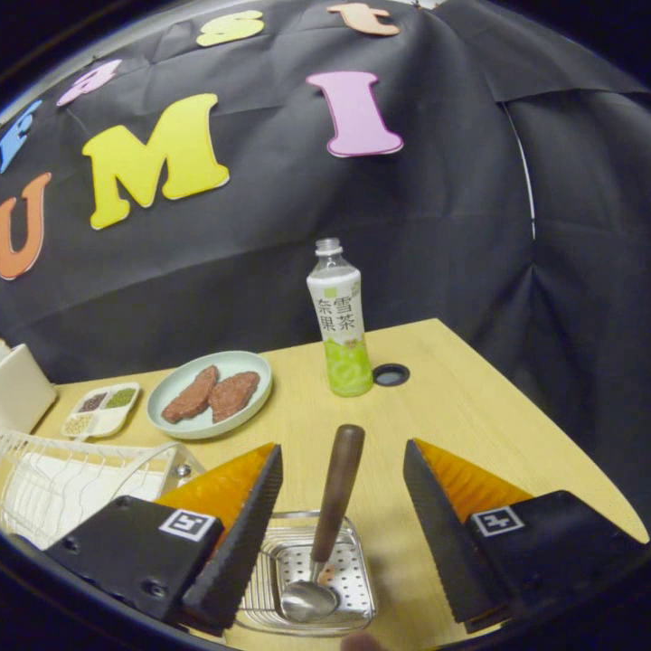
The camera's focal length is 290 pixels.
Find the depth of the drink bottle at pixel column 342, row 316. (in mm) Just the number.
315

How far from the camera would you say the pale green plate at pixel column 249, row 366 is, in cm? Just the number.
47.0

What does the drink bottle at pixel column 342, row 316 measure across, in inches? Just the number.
1.9

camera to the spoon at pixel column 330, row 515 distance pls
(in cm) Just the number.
10.8

